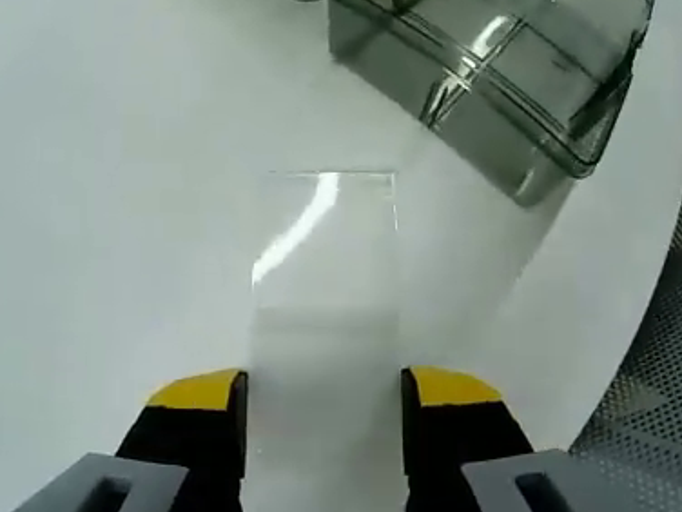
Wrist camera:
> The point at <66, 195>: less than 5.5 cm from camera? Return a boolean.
False
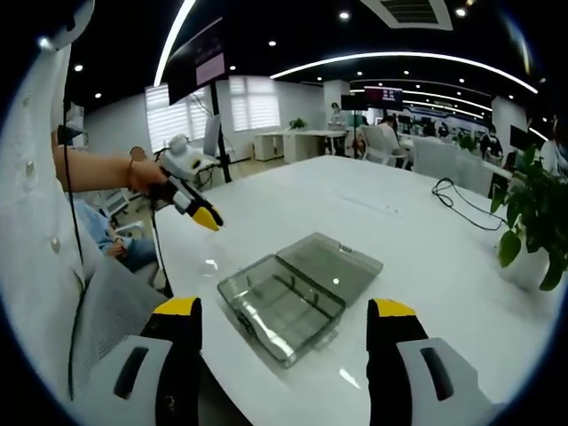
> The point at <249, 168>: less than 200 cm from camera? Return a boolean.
False
